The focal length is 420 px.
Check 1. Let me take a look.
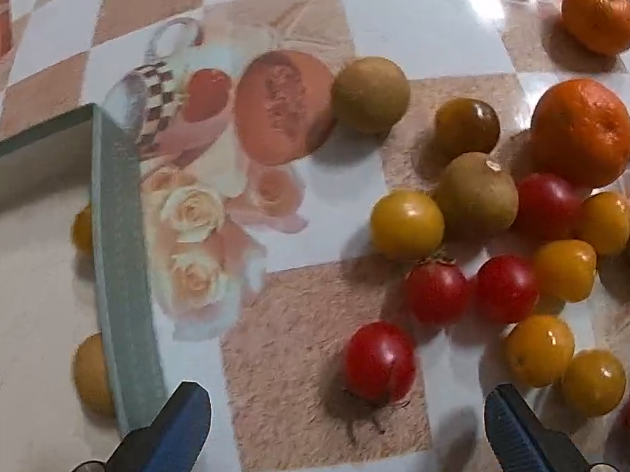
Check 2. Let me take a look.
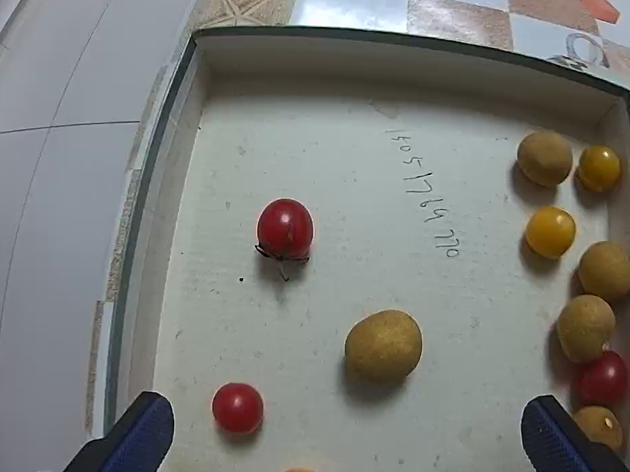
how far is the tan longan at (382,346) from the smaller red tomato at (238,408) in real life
0.06 m
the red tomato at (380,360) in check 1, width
0.02 m
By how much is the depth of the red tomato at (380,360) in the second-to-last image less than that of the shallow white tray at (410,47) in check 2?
0.05 m
